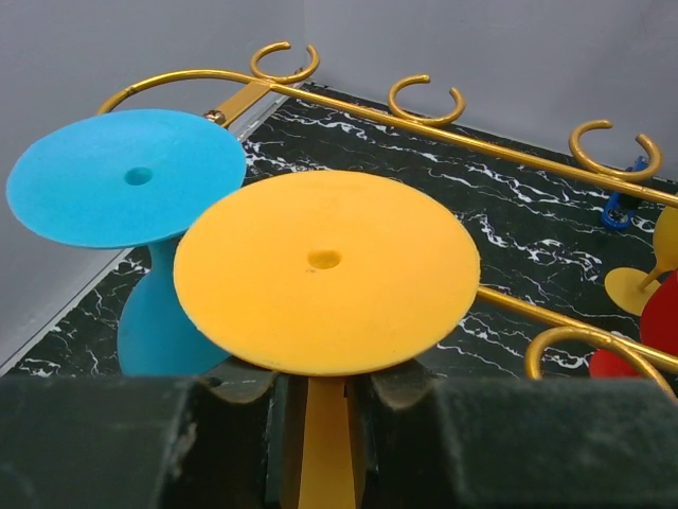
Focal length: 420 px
Q1. Say whether the surface at (x=431, y=486) sits closer to the lens than the surface at (x=387, y=63) does.
A1. Yep

Q2. For this image, determine the depth of the surface at (x=395, y=57). (Unit: cm)
A2. Around 75.9 cm

Q3. What is the depth value of the surface at (x=352, y=151) in cm?
A3. Around 69.0 cm

Q4. Measure the surface at (x=413, y=347) to the surface at (x=395, y=57), straight line. (Unit: cm)
A4. Around 78.0 cm

Q5. What's nearer the camera in this picture, the surface at (x=413, y=347) or the surface at (x=39, y=368)?
A5. The surface at (x=413, y=347)

Q6. What depth does the camera see the surface at (x=423, y=260) at in cm?
A6. Around 10.5 cm

Q7. Any idea how far the surface at (x=387, y=63) is from the surface at (x=39, y=368) in cm?
A7. Around 72.2 cm

